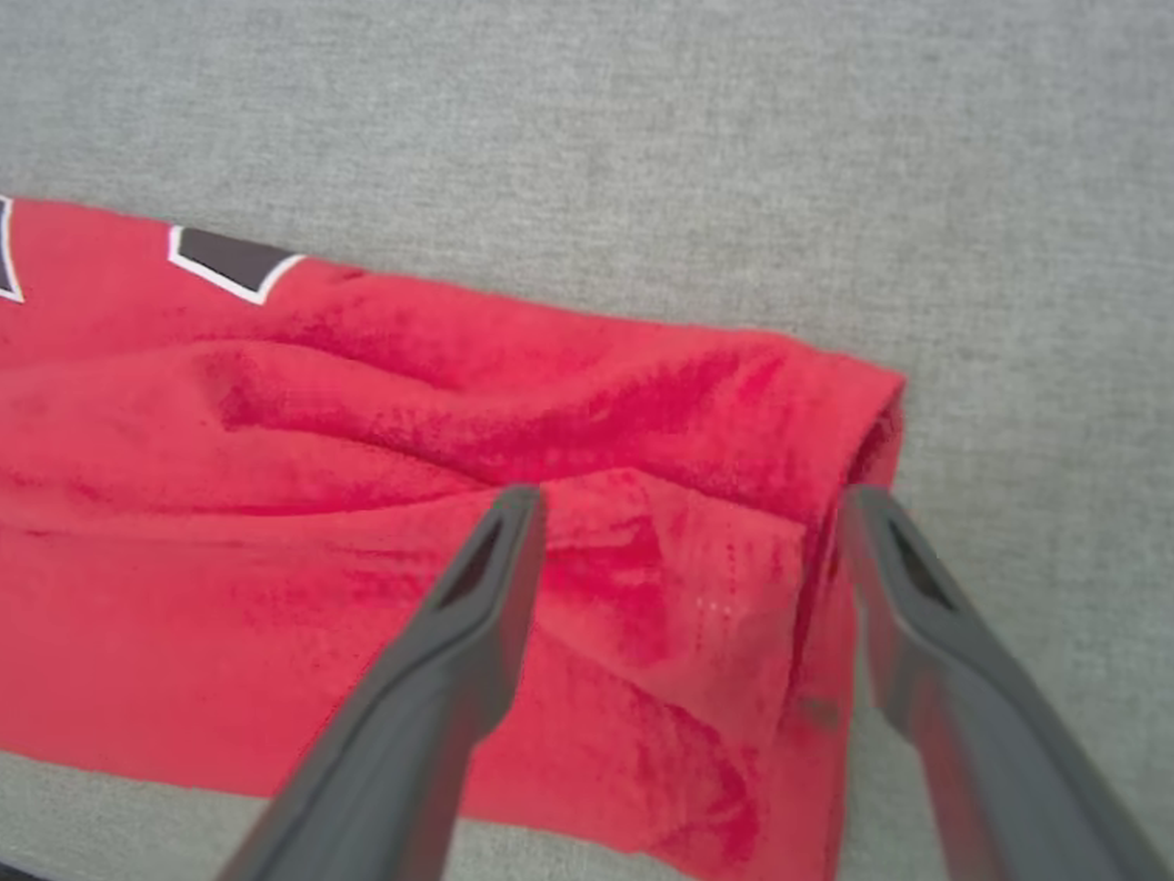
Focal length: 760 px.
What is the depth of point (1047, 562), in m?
0.16
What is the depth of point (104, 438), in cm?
18.0
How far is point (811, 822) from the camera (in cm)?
15.7
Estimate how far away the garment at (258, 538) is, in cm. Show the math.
Real span ≈ 13.1 cm
Endpoints: (213, 787), (311, 258)
Span in pixels = √((311 − 213)² + (787 − 258)²) = 538 px
Distance = focal length × real span / span in pixels = 760 × 13.1 / 538 = 18.5 cm
